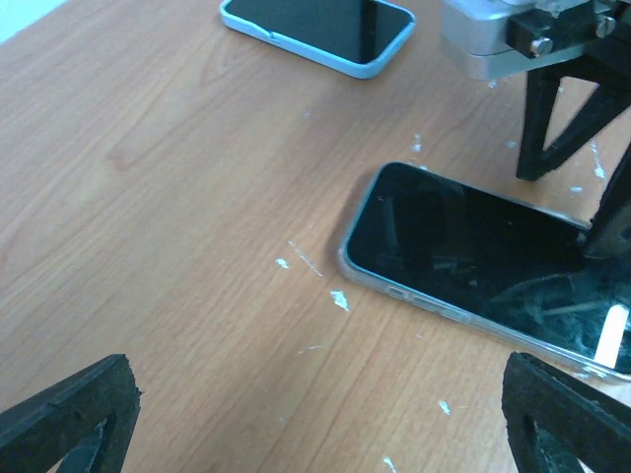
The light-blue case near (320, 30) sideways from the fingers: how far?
Right 2 millimeters.
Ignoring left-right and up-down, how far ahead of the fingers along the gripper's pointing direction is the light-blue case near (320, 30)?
About 264 millimeters.
